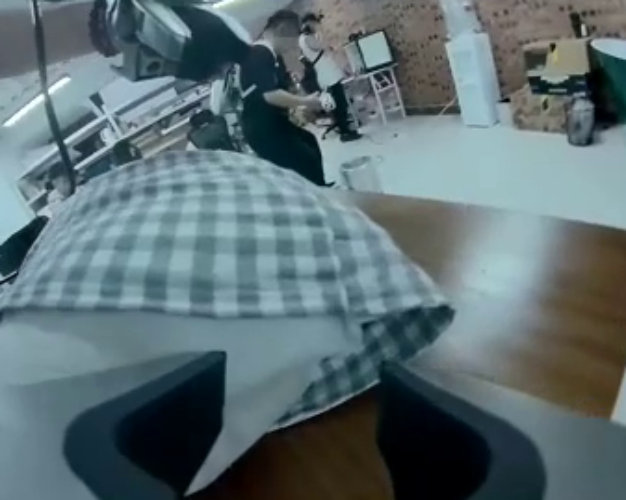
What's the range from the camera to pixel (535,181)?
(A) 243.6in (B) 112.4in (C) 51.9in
(C)

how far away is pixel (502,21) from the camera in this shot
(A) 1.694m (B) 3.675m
(A)

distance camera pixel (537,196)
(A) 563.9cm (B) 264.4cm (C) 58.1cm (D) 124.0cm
(D)

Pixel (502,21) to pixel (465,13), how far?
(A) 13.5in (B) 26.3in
(A)

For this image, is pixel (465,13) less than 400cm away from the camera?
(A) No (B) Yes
(B)

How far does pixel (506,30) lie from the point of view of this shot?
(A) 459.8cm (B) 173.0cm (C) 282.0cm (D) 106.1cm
(B)

